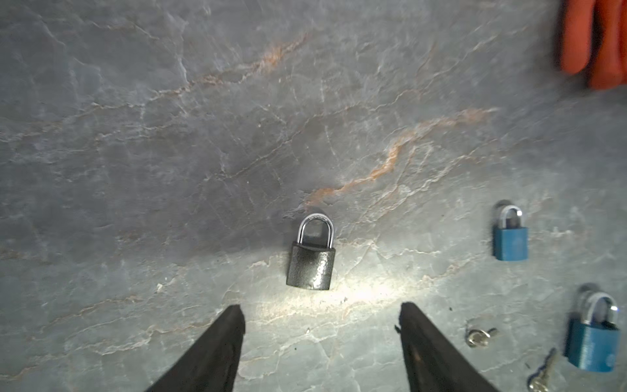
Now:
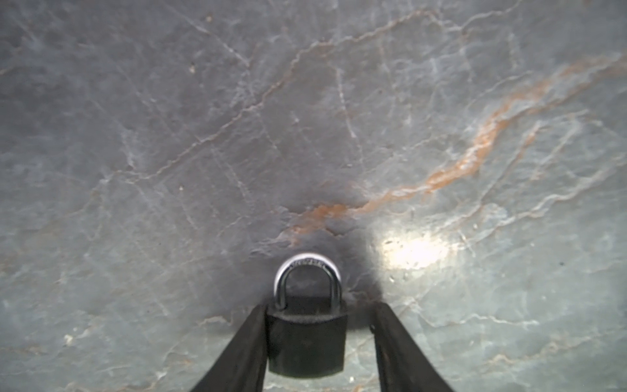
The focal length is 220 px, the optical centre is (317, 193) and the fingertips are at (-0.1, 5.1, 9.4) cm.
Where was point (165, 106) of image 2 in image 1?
[245, 141]
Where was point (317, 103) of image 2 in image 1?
[316, 139]
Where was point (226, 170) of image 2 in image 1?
[272, 172]
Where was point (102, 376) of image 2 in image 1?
[177, 316]
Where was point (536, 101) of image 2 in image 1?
[411, 137]
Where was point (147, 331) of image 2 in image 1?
[214, 276]
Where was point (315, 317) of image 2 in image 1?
[319, 249]
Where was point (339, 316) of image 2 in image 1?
[331, 249]
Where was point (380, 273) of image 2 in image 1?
[353, 225]
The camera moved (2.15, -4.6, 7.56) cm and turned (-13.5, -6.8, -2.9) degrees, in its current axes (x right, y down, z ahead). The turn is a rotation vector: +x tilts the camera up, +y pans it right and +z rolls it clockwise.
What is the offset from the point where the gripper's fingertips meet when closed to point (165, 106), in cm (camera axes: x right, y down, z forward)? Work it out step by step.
In image 1: (245, 141)
Lens distortion: small
With the camera's turn undone = (245, 141) rotated by (13.5, 6.8, 2.9) degrees = (272, 81)
Shift in x = 272 − 165 = 107 px
Pixels from centre = 272 − 317 = -45 px
Depth = (focal length × move right − pixels from centre × move ahead) ÷ shift = (220 × 2.15 − (-45) × 7.56) ÷ 107 = (473 − (-340.2)) ÷ 107 = 813.2 ÷ 107 = 7.6 cm
Right of the camera ≈ -5.3 cm
Down from the camera ≈ -2.8 cm
Offset = (right, down, depth) − fingertips = (-5.3, -2.8, 7.6) − (-0.1, 5.1, 9.4) = (-5.2, -7.9, -1.8) cm
Between the fingers? no
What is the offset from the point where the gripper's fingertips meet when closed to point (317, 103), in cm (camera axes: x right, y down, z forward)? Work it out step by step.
In image 1: (316, 139)
Lens distortion: small
With the camera's turn undone = (316, 139) rotated by (13.5, 6.8, 2.9) degrees = (348, 79)
Shift in x = 348 − 317 = 31 px
Pixels from centre = 348 − 317 = 31 px
Depth = (focal length × move right − pixels from centre × move ahead) ÷ shift = (220 × 2.15 − 31 × 7.56) ÷ 31 = (473 − 234.36) ÷ 31 = 238.64 ÷ 31 = 7.7 cm
Right of the camera ≈ 0.0 cm
Down from the camera ≈ -2.9 cm
Offset = (right, down, depth) − fingertips = (0.0, -2.9, 7.7) − (-0.1, 5.1, 9.4) = (0.1, -8.0, -1.7) cm
Between the fingers? no
